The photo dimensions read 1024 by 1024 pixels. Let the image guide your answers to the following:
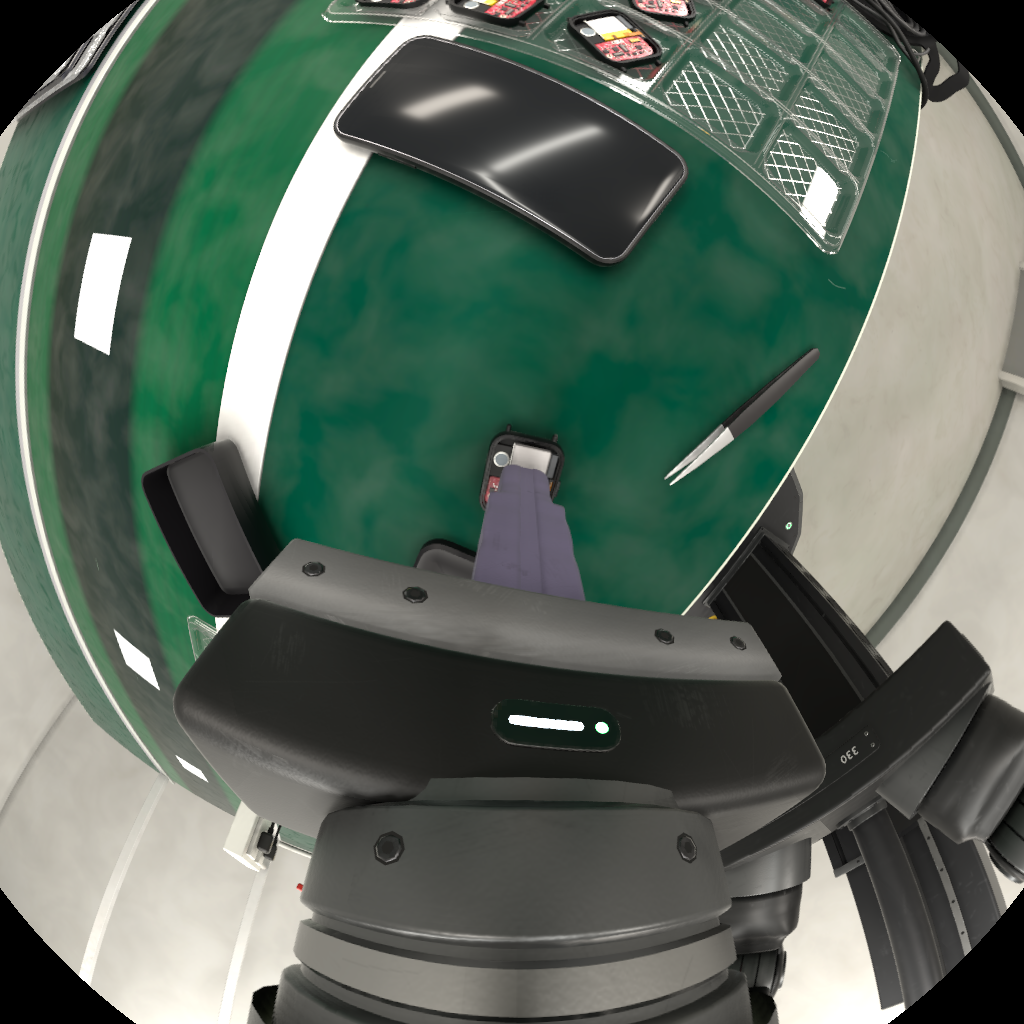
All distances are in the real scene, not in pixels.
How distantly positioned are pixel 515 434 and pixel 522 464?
0.051ft

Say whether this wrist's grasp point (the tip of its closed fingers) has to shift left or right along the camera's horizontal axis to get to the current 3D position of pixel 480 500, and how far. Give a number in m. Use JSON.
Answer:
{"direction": "left", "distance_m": 0.020}

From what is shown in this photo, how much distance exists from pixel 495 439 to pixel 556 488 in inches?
1.49

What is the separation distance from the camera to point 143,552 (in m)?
0.227

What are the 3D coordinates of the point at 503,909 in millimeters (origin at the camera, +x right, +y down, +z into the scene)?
(-1, 34, 20)

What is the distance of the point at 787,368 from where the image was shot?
0.160m

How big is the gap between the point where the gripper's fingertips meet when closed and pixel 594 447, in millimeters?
43

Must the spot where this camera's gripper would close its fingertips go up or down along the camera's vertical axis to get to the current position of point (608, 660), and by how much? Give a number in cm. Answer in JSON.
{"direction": "down", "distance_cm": 3.7}

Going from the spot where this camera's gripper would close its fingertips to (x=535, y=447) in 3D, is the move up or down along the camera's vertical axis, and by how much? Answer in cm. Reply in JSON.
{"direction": "up", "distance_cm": 2.0}

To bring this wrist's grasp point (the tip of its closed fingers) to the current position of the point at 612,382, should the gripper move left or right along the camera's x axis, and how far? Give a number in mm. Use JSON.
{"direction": "right", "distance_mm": 44}

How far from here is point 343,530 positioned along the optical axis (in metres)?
0.209

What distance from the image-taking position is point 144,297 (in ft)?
0.453

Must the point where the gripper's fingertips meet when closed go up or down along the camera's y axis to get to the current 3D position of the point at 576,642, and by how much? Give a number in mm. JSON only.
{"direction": "down", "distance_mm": 34}

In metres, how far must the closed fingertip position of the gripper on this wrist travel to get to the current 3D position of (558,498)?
0.024

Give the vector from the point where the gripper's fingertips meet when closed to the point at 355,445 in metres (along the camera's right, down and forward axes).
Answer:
(-0.086, -0.024, 0.001)

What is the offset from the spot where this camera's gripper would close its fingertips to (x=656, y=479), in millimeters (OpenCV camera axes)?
(72, -6, 7)

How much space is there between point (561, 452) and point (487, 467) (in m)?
0.036

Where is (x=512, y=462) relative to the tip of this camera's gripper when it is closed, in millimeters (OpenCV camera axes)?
(-4, -13, -4)

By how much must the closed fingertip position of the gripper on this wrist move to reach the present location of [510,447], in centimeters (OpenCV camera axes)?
(-0.5, -2.0, -0.7)

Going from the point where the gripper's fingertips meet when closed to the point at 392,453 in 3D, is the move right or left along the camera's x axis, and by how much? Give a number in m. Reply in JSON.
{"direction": "left", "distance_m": 0.065}
